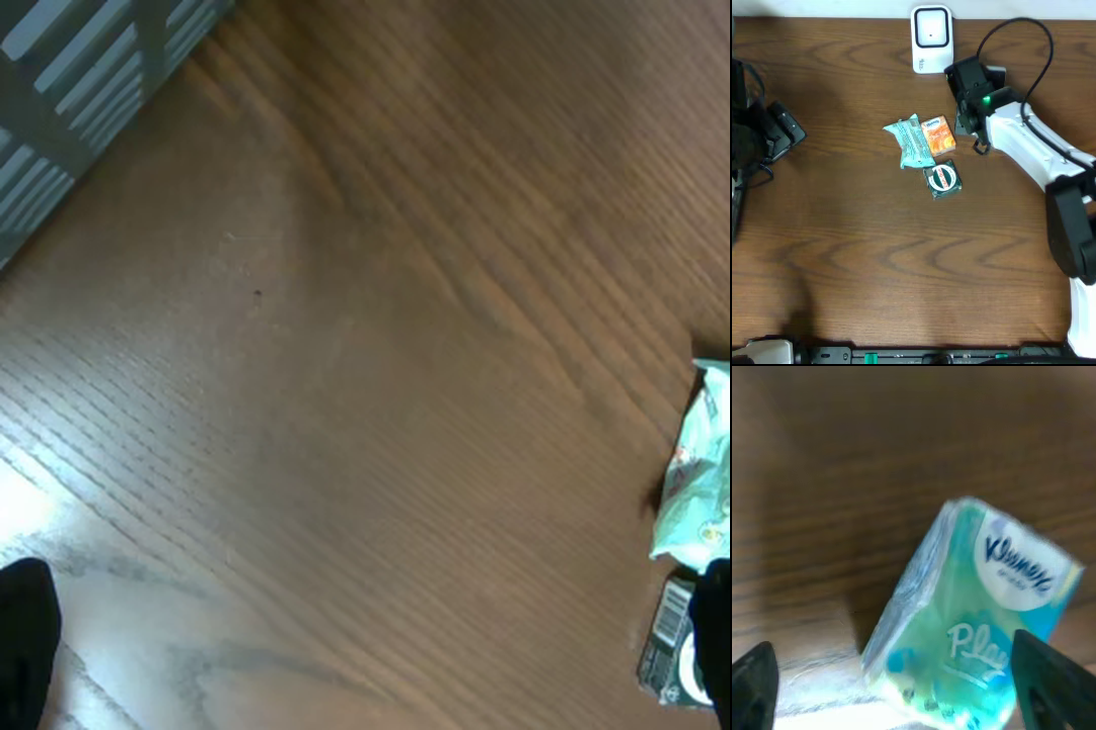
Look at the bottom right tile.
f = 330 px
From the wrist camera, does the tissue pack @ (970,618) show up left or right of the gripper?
Right
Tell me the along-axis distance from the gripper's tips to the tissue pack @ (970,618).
Approx. 13 mm
